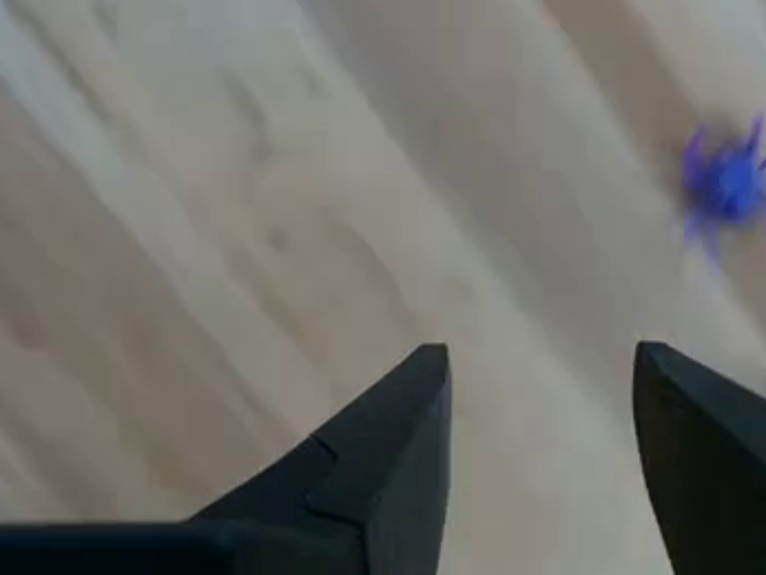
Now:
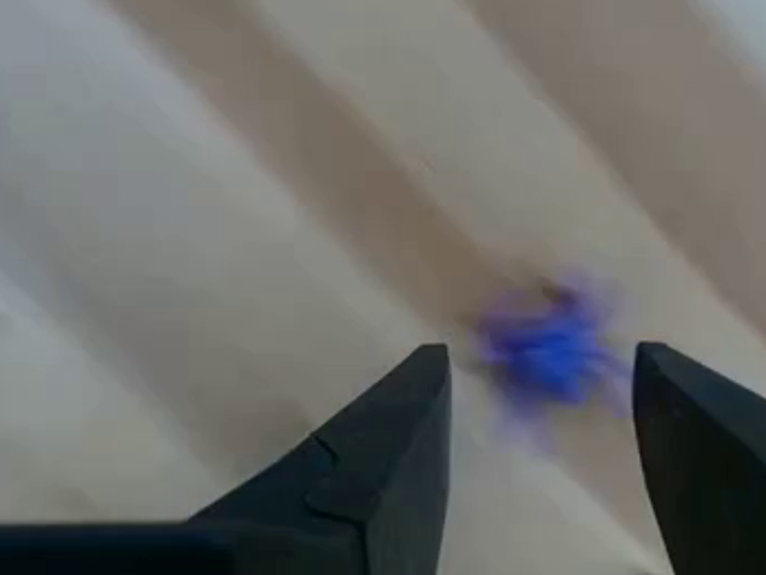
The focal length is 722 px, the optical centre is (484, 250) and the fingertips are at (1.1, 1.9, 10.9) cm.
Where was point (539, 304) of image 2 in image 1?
[723, 141]
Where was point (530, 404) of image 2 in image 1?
[708, 222]
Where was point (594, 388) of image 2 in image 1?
[757, 215]
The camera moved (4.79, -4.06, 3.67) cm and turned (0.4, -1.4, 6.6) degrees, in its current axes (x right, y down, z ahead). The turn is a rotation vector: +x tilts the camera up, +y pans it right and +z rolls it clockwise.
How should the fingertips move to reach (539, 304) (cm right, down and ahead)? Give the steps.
Match in image 1: (723, 141)
Lens distortion: small
With the camera's turn undone = (723, 141) rotated by (-0.4, 1.4, -6.6) degrees = (728, 117)
Parallax in x = 728 - 539 = 189 px
Pixels from centre = 728 - 484 = 244 px
Depth = (focal length * move right - pixels from centre * move ahead) / parallax = (722 * 4.79 - 244 * 3.67) / 189 = (3458.38 - 895.48) / 189 = 2562.9 / 189 = 13.6 cm
Right of the camera = (x - centre x) * depth / focal length = (539 - 484) * 13.6 / 722 = 1.0 cm
Down from the camera = (y - centre y) * depth / focal length = (304 - 250) * 13.6 / 722 = 1.0 cm
Offset = (right, down, depth) - fingertips = (1.0, 1.0, 13.6) - (1.1, 1.9, 10.9) = (-0.1, -0.9, 2.7) cm
Between the fingers? no
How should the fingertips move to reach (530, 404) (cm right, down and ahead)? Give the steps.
Match in image 1: (708, 222)
Lens distortion: small
With the camera's turn undone = (708, 222) rotated by (-0.4, 1.4, -6.6) degrees = (723, 200)
Parallax in y = 200 - 404 = -204 px
Pixels from centre = 200 - 250 = -50 px
Depth = (focal length * move down - pixels from centre * move ahead) / parallax = (722 * (-4.06) - (-50) * 3.67) / (-204) = (-2931.32 - (-183.5)) / (-204) = -2747.82 / (-204) = 13.5 cm
Right of the camera = (x - centre x) * depth / focal length = (530 - 484) * 13.5 / 722 = 0.9 cm
Down from the camera = (y - centre y) * depth / focal length = (404 - 250) * 13.5 / 722 = 2.9 cm
Offset = (right, down, depth) - fingertips = (0.9, 2.9, 13.5) - (1.1, 1.9, 10.9) = (-0.2, 1.0, 2.6) cm
Between the fingers? no
